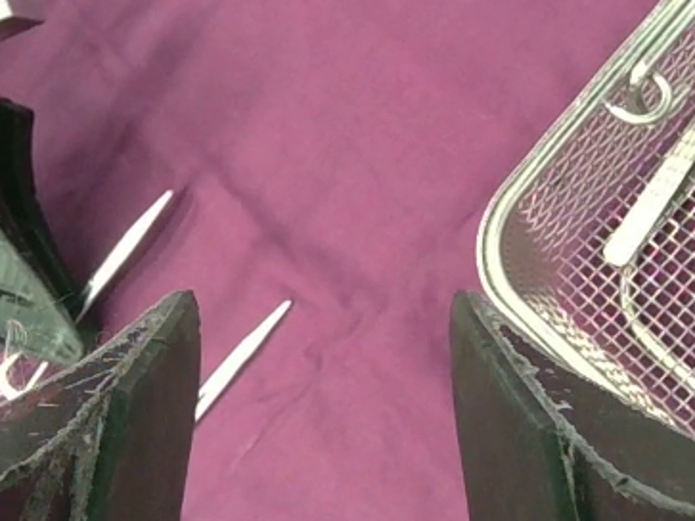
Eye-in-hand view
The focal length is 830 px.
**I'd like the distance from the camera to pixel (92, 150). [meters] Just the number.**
0.430

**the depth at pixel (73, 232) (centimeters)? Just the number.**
42.4

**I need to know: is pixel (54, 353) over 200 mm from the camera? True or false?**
True

